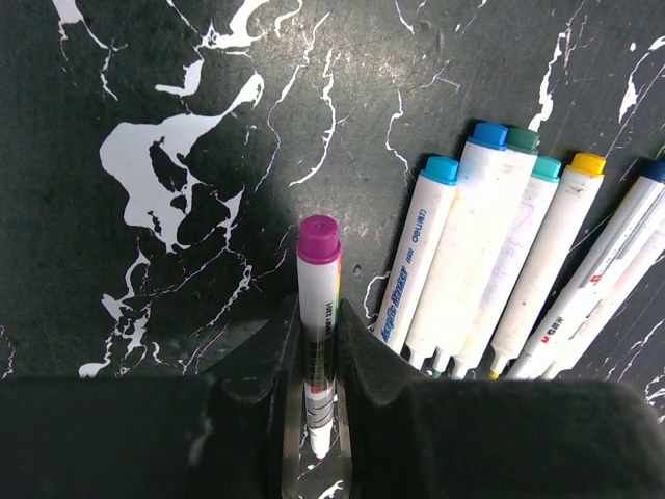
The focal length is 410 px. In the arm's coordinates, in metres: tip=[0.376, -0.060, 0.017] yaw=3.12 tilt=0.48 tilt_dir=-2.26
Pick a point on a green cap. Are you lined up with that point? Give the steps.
Green cap: at (521, 139)
Going straight down, the gripper lands at: (317, 299)
Error right in the picture ≈ 0.069 m
Error up in the picture ≈ 0.056 m
Picture right, in the arm's axes = (cos(yaw), sin(yaw)) = (cos(3.12), sin(3.12)) = (-1.000, 0.022)
Picture up, in the arm's axes = (-sin(yaw), cos(yaw)) = (-0.022, -1.000)
Move = error right · picture right + error up · picture up = 0.069 · (-1.000, 0.022) + 0.056 · (-0.022, -1.000) = (-0.070, -0.054) m
Goal = tip + move = (0.376, -0.060) + (-0.070, -0.054) = (0.306, -0.114) m
Distance to move = √((-0.070)² + (-0.054)²) = 0.088 m
Lined up (within 0.02 m)? 0.088 ≥ 0.02, so no
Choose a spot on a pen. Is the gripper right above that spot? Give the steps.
Pen: at (437, 181)
Going straight down, the gripper lands at: (317, 299)
Error right in the picture ≈ 0.038 m
Error up in the picture ≈ 0.046 m
Picture right, in the arm's axes = (cos(yaw), sin(yaw)) = (cos(3.12), sin(3.12)) = (-1.000, 0.022)
Picture up, in the arm's axes = (-sin(yaw), cos(yaw)) = (-0.022, -1.000)
Move = error right · picture right + error up · picture up = 0.038 · (-1.000, 0.022) + 0.046 · (-0.022, -1.000) = (-0.039, -0.045) m
Goal = tip + move = (0.376, -0.060) + (-0.039, -0.045) = (0.337, -0.105) m
Distance to move = √((-0.039)² + (-0.045)²) = 0.060 m
Lined up (within 0.02 m)? 0.060 ≥ 0.02, so no
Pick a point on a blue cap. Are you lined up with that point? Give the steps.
Blue cap: at (488, 134)
Going straight down, the gripper lands at: (317, 299)
Error right in the picture ≈ 0.056 m
Error up in the picture ≈ 0.059 m
Picture right, in the arm's axes = (cos(yaw), sin(yaw)) = (cos(3.12), sin(3.12)) = (-1.000, 0.022)
Picture up, in the arm's axes = (-sin(yaw), cos(yaw)) = (-0.022, -1.000)
Move = error right · picture right + error up · picture up = 0.056 · (-1.000, 0.022) + 0.059 · (-0.022, -1.000) = (-0.057, -0.058) m
Goal = tip + move = (0.376, -0.060) + (-0.057, -0.058) = (0.319, -0.118) m
Distance to move = √((-0.057)² + (-0.058)²) = 0.081 m
Lined up (within 0.02 m)? 0.081 ≥ 0.02, so no
